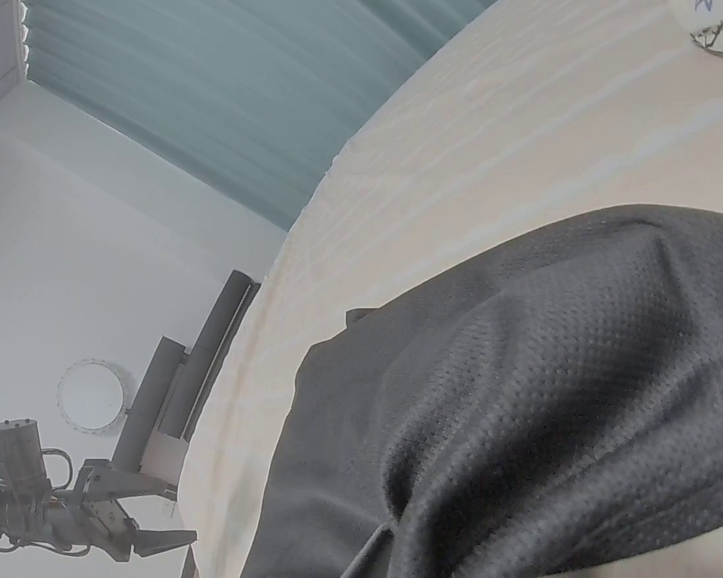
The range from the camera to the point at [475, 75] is 41cm.
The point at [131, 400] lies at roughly 198cm from the camera.
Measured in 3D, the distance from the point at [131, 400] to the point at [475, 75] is 250cm.
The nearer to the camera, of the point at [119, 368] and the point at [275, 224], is the point at [119, 368].
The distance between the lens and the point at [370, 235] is 39cm.
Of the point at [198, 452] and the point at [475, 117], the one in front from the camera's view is the point at [475, 117].
